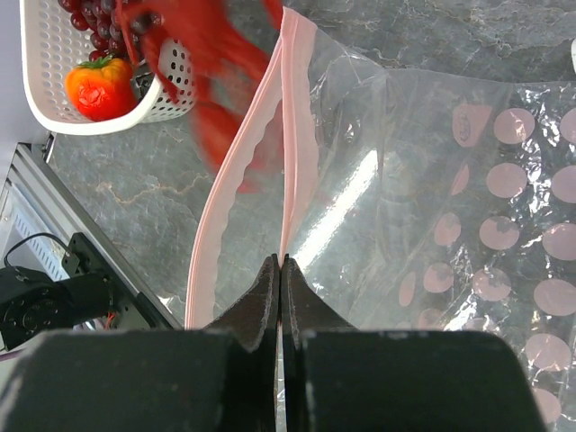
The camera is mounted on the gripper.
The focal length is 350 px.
- Estimate depth: the point at (x=548, y=65).
- around 25.2 cm
- Quick one: depth of the point at (x=456, y=181)?
- around 28.3 cm
- Which one is less deep in the scene, the point at (x=335, y=323) or the point at (x=505, y=325)?
- the point at (x=335, y=323)
